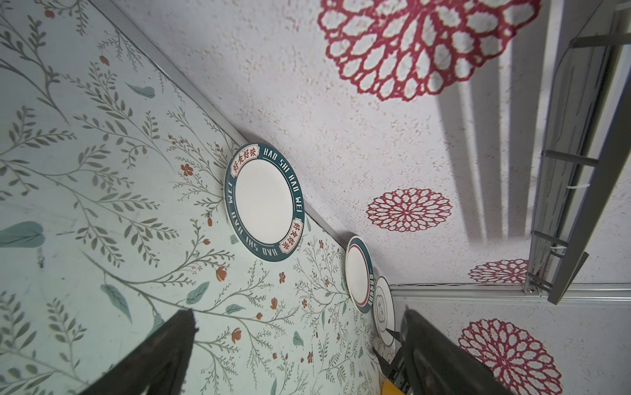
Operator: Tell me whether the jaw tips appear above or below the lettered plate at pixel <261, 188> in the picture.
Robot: Below.
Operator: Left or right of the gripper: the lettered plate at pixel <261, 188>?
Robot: Left.
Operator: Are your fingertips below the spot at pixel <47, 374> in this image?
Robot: No.
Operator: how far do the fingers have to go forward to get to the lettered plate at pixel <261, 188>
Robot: 275 millimeters.
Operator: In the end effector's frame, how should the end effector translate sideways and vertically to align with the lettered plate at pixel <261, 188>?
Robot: 55 millimeters to the left, 67 millimeters down.
